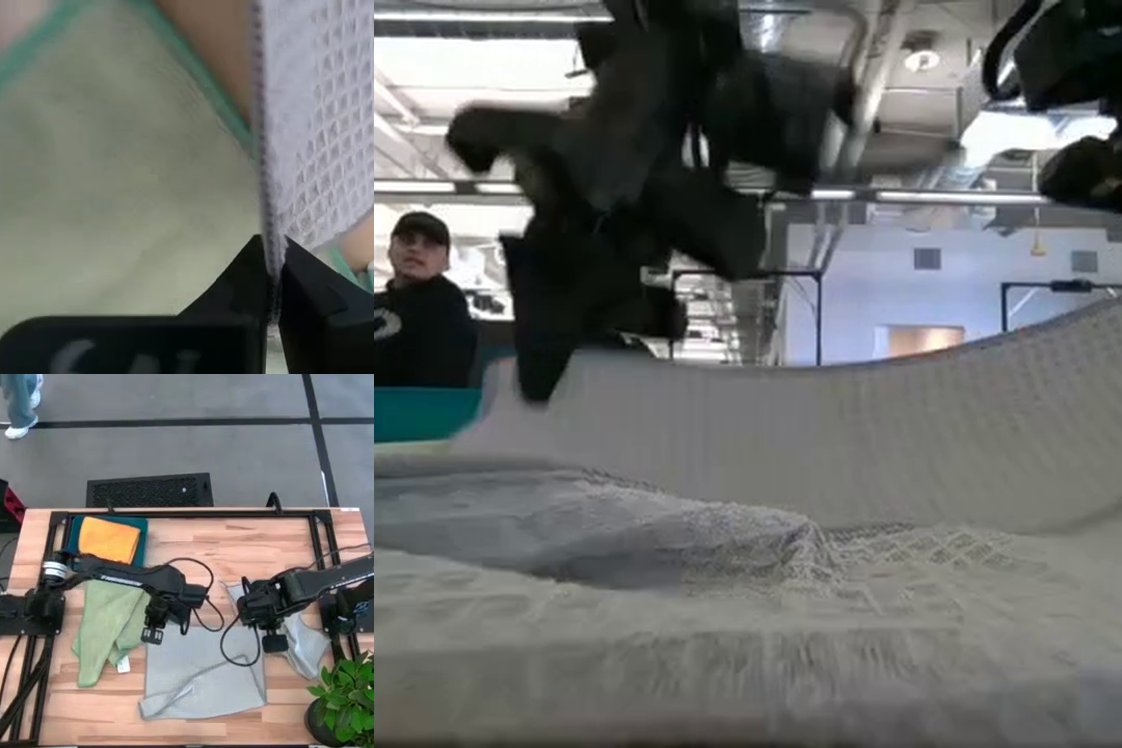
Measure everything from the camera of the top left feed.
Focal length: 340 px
**what depth is the point at column 265, row 276 at
A) 0.42 m
B) 0.13 m
C) 0.23 m
D) 0.07 m**
D)

**what depth is the point at column 104, row 151 at
A) 0.05 m
B) 0.13 m
C) 0.08 m
D) 0.20 m**
B)

**what depth is the point at column 78, row 81 at
A) 0.12 m
B) 0.03 m
C) 0.08 m
D) 0.05 m**
A)

**what depth is the point at column 368, row 41 at
A) 0.12 m
B) 0.21 m**
A)

**what depth is the point at column 81, row 203 at
A) 0.29 m
B) 0.14 m**
B)

**what depth is the point at column 79, row 37 at
A) 0.07 m
B) 0.11 m**
B)

**Work out how far the point at column 200, row 273 is from the camera's viewpoint.
A) 0.25 m
B) 0.16 m
C) 0.07 m
D) 0.11 m**
B)

